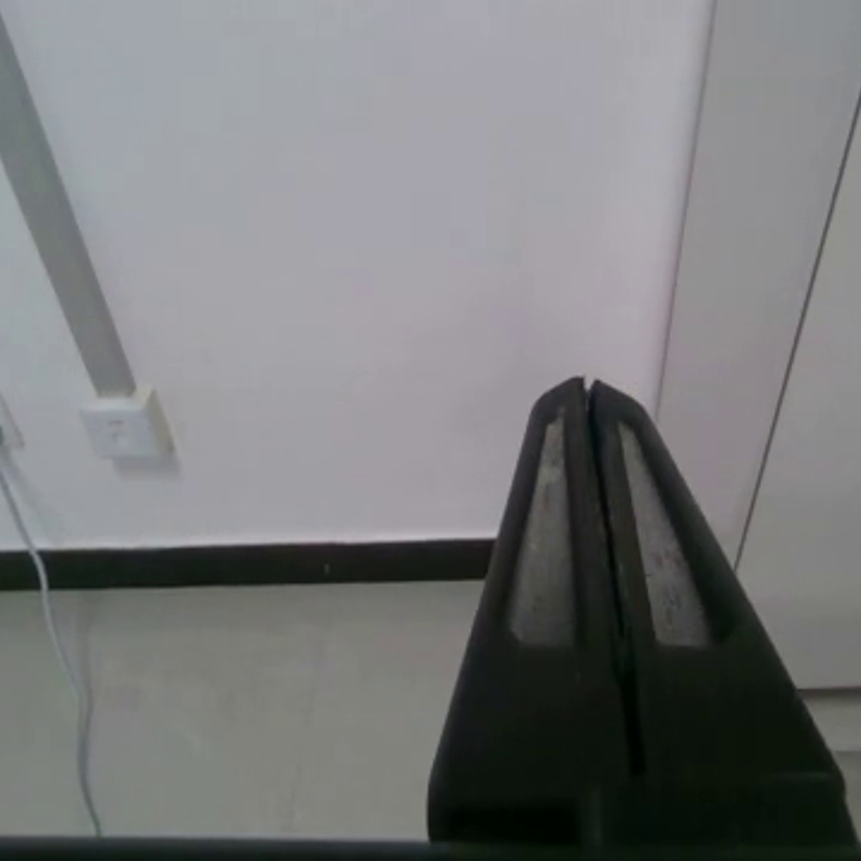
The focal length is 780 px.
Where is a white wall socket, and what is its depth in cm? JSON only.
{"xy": [125, 419], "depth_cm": 69.8}
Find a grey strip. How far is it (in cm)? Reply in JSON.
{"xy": [77, 302], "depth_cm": 63.9}
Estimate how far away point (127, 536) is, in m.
0.810
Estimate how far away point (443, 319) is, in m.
0.687
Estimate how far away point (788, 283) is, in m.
0.431
